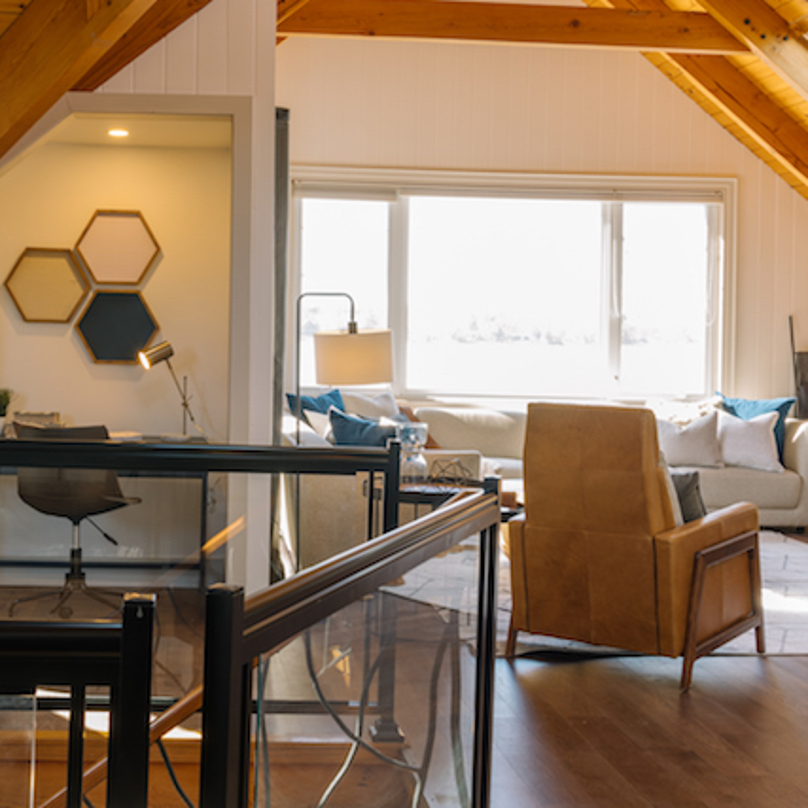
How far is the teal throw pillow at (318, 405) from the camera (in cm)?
730.1
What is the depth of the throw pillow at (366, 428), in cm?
545.5
